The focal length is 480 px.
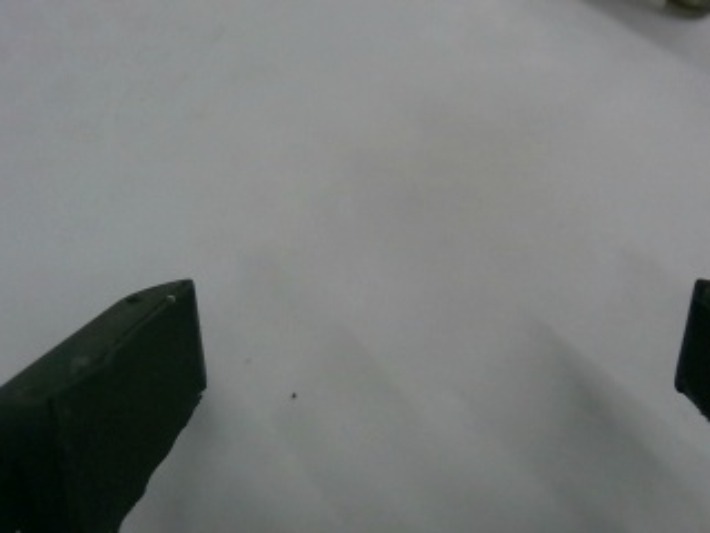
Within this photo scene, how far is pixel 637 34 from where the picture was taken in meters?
0.16

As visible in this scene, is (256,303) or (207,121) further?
(207,121)

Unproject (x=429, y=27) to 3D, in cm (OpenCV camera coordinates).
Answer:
(2.6, -8.4, 16.8)

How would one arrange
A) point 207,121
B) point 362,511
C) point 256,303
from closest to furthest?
point 362,511
point 256,303
point 207,121

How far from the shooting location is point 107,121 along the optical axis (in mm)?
156

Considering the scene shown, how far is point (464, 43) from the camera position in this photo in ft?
0.54

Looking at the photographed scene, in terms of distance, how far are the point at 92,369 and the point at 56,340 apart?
0.242ft

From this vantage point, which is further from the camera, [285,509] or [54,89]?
[54,89]

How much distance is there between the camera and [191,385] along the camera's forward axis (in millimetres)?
88

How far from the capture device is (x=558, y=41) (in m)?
0.16

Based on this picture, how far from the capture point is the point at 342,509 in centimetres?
10.5

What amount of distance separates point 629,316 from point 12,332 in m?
0.16

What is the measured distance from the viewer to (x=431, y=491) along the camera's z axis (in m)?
0.10

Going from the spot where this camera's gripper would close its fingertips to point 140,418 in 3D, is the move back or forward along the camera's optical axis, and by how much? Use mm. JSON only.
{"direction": "back", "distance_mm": 38}

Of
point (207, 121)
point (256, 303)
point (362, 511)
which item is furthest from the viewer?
point (207, 121)

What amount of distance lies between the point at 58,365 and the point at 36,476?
0.01m

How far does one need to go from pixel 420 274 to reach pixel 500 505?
0.06m

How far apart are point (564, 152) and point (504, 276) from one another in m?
0.05

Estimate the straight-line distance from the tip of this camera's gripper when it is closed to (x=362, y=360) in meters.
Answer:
0.03

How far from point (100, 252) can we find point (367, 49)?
0.343 feet

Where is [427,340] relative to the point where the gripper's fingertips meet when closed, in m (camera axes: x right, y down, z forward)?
(0.000, 0.012, 0.008)

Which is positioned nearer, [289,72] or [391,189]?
[391,189]

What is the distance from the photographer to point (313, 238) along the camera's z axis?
0.13m

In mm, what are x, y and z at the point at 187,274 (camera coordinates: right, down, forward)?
(-44, 2, 131)

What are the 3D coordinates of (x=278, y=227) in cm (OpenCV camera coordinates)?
(-2.1, -1.1, 13.6)

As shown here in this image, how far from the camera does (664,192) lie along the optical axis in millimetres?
134

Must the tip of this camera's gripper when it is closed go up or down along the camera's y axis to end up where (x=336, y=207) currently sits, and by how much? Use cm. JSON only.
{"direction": "up", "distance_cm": 2.3}
